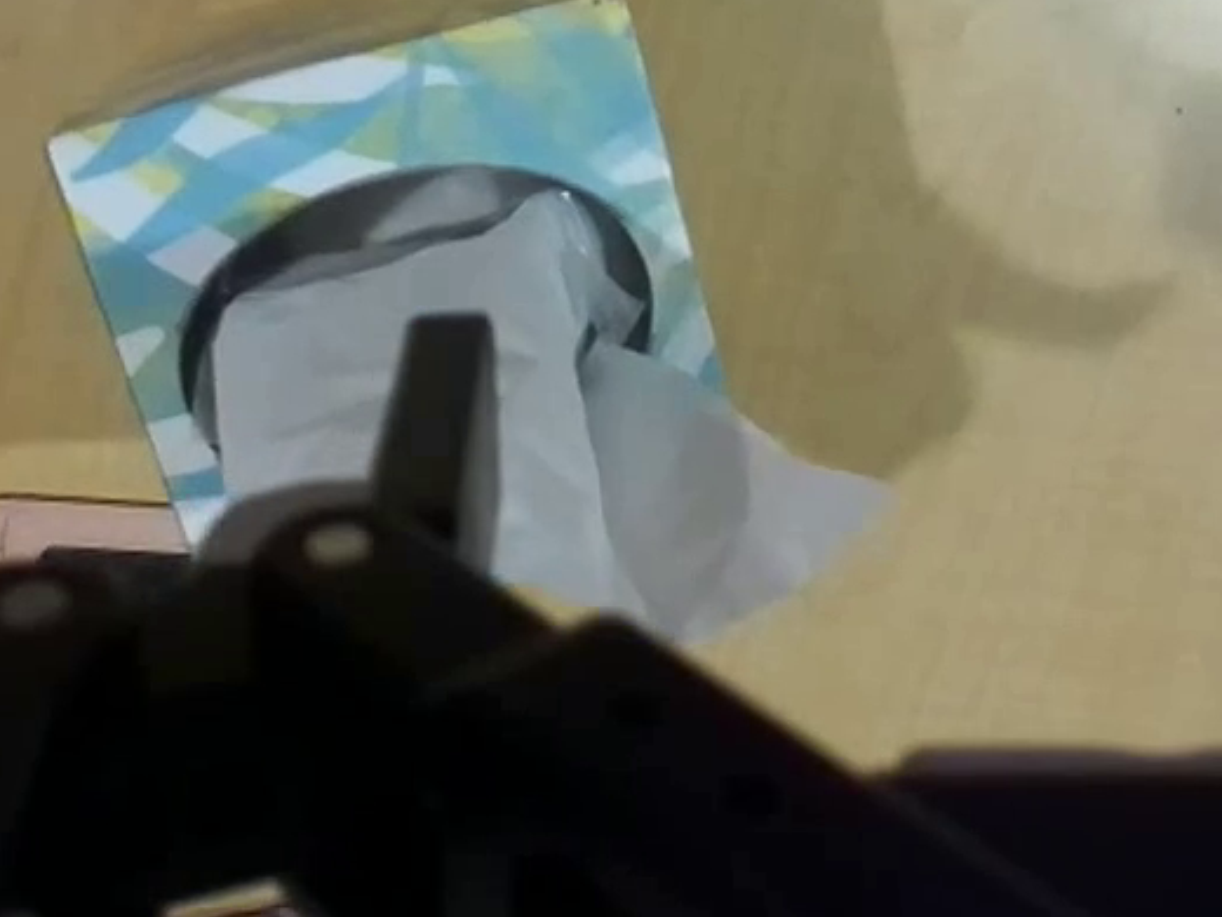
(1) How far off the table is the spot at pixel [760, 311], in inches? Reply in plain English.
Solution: Its height is 0.0 in.
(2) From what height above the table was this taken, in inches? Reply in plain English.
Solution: The camera is at 17.7 in.
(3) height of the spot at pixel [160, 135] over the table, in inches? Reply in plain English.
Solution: It's 5.1 in up.
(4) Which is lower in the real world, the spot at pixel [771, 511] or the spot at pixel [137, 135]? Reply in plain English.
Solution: It's the spot at pixel [137, 135].
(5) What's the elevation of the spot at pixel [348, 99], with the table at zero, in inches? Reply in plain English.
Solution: It's 5.1 in up.
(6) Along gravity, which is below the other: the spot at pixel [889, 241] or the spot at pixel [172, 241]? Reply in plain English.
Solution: It's the spot at pixel [889, 241].
